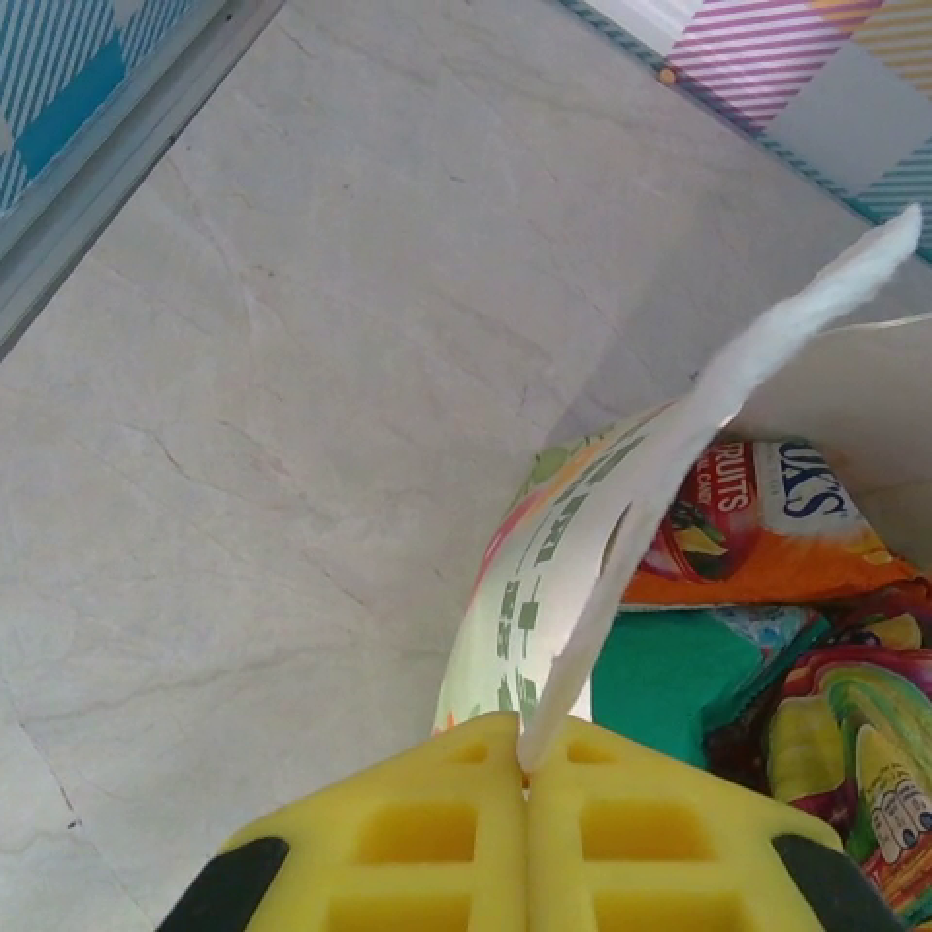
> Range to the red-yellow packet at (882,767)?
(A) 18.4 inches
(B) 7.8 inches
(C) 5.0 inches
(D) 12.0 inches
B
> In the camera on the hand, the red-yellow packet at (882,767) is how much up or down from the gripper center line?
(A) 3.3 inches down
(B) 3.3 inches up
A
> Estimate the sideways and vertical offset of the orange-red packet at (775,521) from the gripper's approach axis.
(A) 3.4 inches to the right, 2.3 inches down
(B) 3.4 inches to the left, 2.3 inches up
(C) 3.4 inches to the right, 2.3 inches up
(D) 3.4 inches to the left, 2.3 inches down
A
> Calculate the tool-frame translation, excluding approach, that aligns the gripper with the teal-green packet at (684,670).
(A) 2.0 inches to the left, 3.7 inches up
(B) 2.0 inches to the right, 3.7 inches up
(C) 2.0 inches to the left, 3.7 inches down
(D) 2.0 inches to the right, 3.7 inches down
D
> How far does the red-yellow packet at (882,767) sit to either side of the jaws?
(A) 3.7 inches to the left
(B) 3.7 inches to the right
B
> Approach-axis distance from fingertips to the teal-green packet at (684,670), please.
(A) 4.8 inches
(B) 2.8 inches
A
